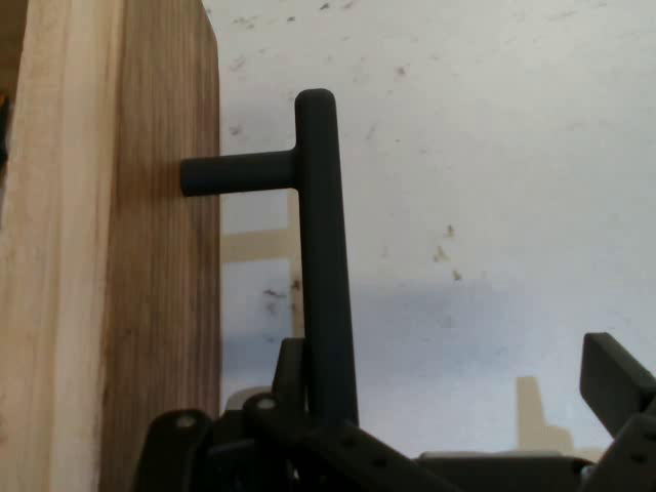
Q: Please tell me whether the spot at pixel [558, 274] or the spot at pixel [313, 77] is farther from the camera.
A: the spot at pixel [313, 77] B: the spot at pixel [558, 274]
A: A
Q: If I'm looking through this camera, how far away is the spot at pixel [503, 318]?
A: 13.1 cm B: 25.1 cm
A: B
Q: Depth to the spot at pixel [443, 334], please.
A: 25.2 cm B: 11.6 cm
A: A
